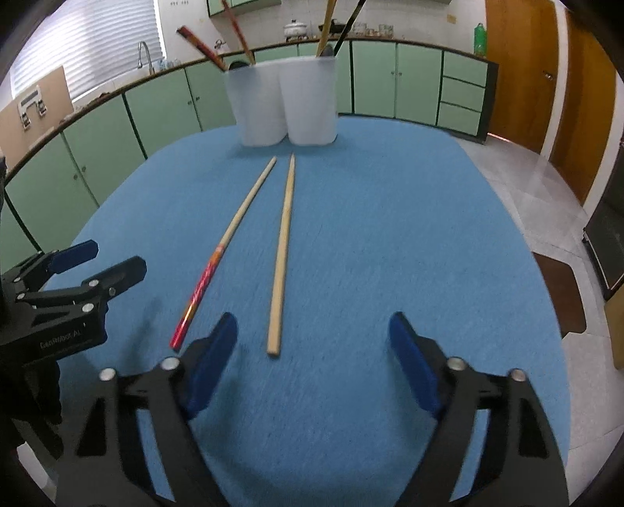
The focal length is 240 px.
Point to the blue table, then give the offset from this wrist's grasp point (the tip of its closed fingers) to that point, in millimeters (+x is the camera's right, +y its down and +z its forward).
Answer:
(390, 233), offset (59, -53, 51)

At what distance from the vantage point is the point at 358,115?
1843 millimetres

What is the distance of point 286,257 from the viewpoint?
173 mm

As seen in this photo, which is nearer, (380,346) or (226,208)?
(380,346)

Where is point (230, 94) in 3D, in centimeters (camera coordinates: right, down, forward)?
(-11.3, -21.9, 25.8)

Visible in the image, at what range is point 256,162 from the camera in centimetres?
28.3

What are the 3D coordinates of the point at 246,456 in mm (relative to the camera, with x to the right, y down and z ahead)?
(-34, 102, 86)

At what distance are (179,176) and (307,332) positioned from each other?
0.295m

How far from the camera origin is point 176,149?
385 millimetres

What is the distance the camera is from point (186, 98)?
121.5 cm

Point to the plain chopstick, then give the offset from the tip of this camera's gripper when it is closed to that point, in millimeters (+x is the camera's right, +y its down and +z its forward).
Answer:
(282, 249), offset (-23, -40, 44)

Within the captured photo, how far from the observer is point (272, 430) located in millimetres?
96

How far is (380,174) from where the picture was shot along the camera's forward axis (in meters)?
0.241

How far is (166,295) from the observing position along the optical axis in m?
0.158

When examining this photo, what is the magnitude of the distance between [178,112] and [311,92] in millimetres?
1533

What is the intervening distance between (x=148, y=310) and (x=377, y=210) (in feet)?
0.680

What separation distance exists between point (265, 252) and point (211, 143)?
30.8 centimetres

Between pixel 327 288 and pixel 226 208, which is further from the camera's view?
pixel 226 208

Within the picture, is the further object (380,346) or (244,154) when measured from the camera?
(244,154)
